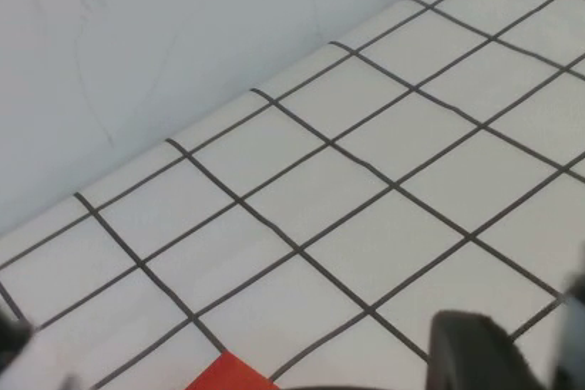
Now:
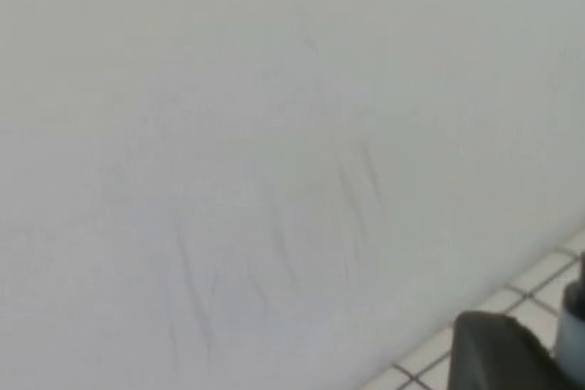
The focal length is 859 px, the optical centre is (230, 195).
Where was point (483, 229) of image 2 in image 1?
out of view
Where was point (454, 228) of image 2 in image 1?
out of view
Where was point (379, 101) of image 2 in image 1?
out of view
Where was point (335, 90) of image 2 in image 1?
out of view
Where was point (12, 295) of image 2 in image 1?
out of view
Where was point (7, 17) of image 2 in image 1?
out of view
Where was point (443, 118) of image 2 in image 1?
out of view
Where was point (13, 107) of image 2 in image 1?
out of view
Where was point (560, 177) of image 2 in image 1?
out of view
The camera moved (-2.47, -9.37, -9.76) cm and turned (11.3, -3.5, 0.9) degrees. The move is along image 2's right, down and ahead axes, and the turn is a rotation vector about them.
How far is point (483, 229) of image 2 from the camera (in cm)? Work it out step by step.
In image 1: out of view, so can't triangulate
Estimated depth ≈ 52.3 cm
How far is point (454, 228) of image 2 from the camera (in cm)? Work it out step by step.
In image 1: out of view, so can't triangulate
Estimated depth ≈ 50.6 cm
